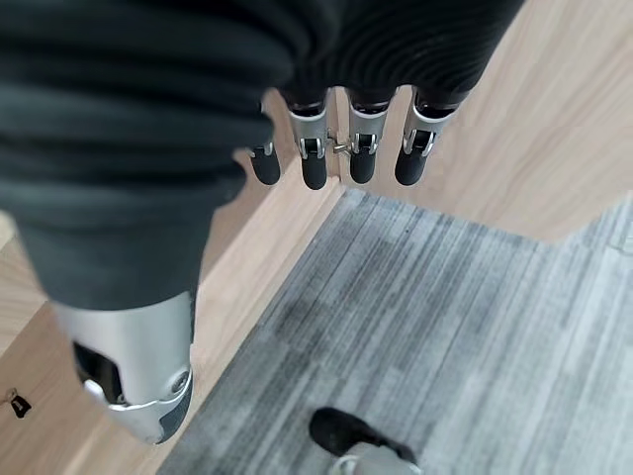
Give the depth of the surface at <415, 17> relative to the camera. (Unit: cm)
Answer:
6 cm
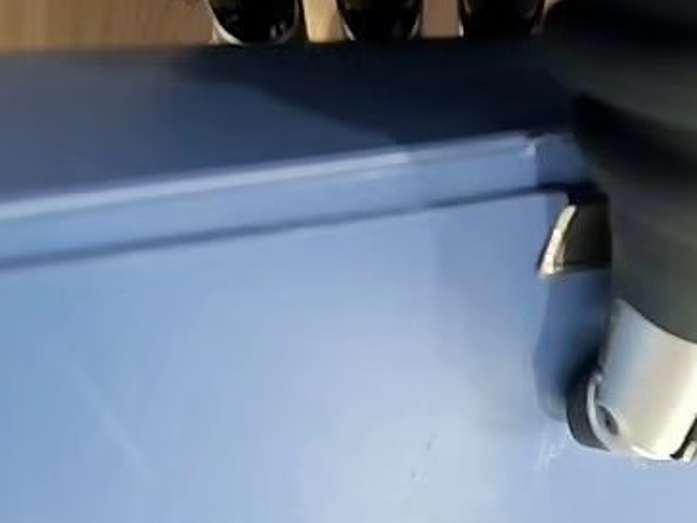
Give the depth of the surface at <169, 98> relative to the camera.
(A) 8 cm
(B) 4 cm
(C) 15 cm
Answer:
(A) 8 cm
